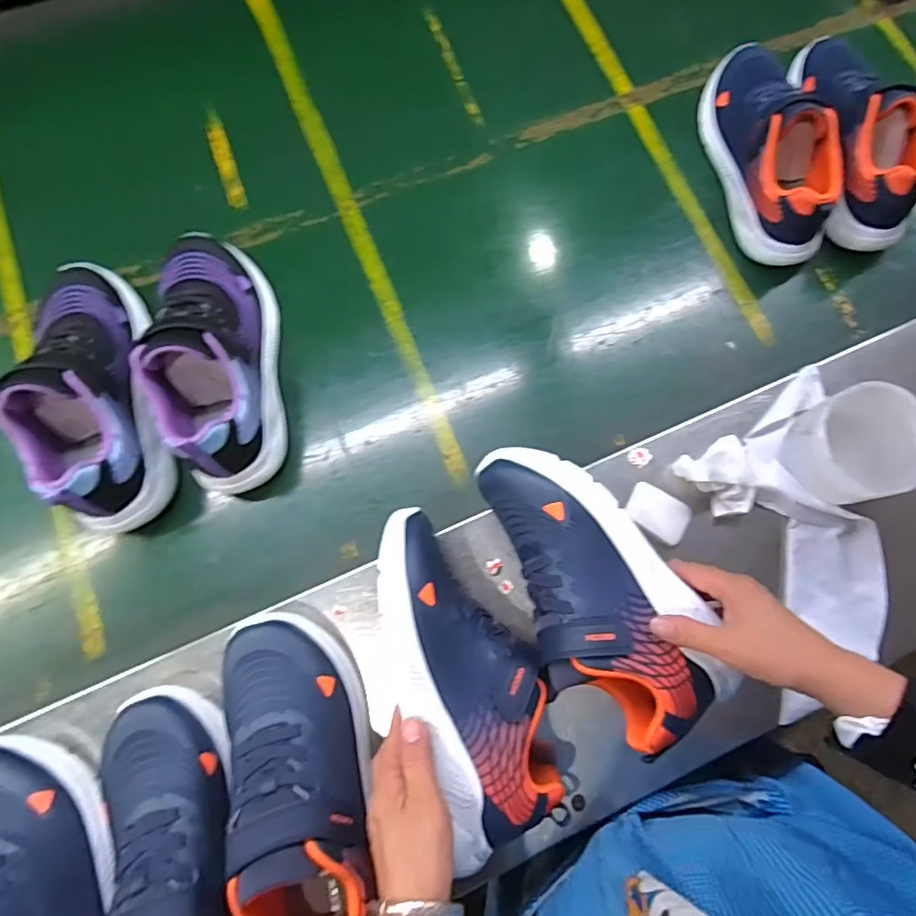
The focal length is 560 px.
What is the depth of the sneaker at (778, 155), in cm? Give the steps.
Opposite edges: (738, 46), (813, 256)
True size parallel to the image plane ≈ 23.3 cm
Size in pixels = √((813 - 738)² + (256 - 46)²) = 223 px
Depth = focal length × true size / size in pixels = 560 × 23.3 / 223 = 58.5 cm
